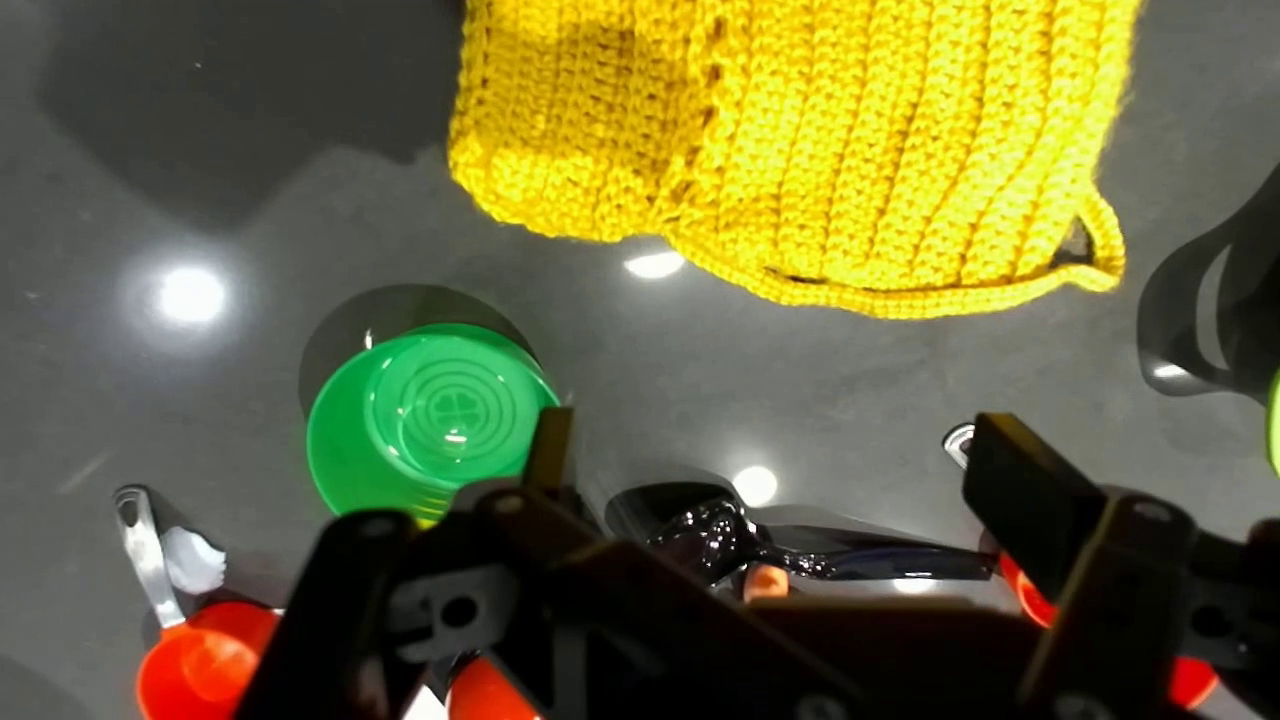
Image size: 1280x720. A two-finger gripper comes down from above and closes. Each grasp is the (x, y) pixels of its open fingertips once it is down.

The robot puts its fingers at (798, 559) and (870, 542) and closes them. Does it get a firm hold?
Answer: No

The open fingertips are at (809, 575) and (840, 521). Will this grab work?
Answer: Yes

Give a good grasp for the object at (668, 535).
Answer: [[800, 582], [834, 515]]

